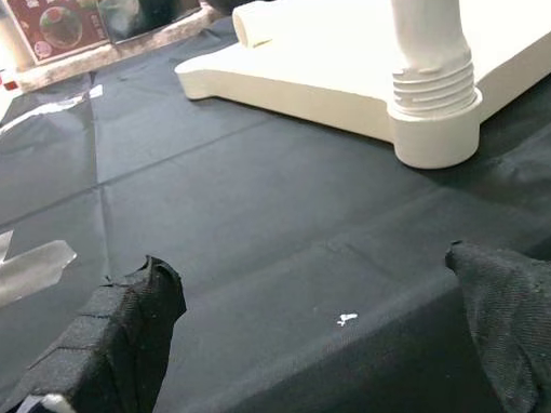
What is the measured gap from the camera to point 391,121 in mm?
276

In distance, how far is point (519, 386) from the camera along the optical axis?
0.246ft

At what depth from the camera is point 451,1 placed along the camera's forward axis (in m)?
0.233

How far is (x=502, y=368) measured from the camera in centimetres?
8.0

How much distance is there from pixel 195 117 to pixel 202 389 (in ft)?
1.114

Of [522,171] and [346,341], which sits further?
[522,171]

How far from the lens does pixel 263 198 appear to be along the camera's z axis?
292 millimetres

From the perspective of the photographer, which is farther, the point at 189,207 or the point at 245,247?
the point at 189,207

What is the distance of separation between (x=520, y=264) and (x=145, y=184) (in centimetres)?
31.7

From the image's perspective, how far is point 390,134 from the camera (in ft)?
1.002

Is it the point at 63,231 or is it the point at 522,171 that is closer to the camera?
the point at 522,171

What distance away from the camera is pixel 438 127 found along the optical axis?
0.821 feet

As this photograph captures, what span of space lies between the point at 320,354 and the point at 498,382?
9.9cm

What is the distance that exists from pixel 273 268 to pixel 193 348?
5.6 cm

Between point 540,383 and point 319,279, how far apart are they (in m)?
0.142

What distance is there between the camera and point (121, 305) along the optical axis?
7.5cm

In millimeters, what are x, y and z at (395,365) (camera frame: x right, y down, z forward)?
(48, 63, 172)

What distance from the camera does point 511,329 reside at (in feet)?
0.255

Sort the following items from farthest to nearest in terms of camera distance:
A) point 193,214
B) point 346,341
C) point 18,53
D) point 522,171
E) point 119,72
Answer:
point 18,53
point 119,72
point 193,214
point 522,171
point 346,341

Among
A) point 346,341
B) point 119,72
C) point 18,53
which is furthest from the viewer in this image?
point 18,53

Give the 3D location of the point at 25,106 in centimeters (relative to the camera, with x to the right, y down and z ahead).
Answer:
(-39.6, -15.8, 72.2)

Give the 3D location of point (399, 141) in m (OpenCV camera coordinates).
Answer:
(0.077, -0.041, 0.276)

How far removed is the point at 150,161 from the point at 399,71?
23.2 cm
